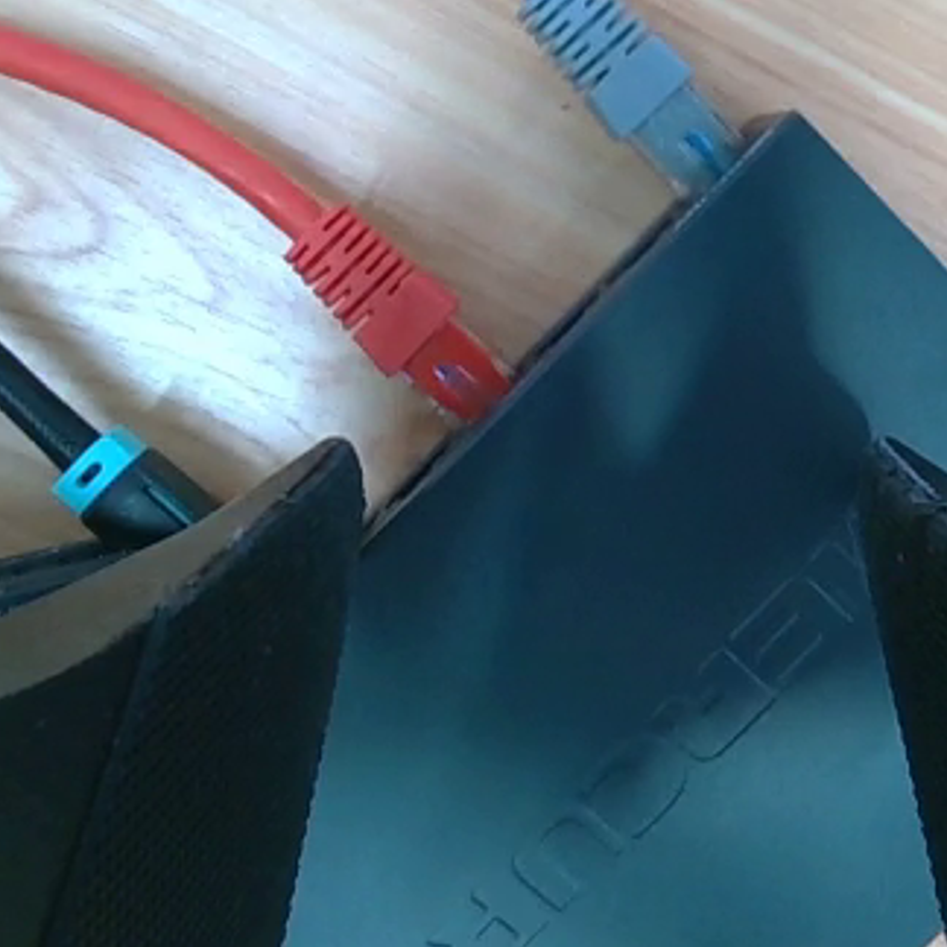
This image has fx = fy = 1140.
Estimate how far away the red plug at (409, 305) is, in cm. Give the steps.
Actual size ≈ 1.3 cm
Edges: (365, 350), (434, 281)
Size in the image = √((434 − 365)² + (350 − 281)²) = 98 px
Depth = focal length × actual size ÷ size in the image = 1140 × 1.3 ÷ 98 = 15.1 cm
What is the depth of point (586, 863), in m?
0.154
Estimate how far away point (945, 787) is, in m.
0.114
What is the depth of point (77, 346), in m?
0.162
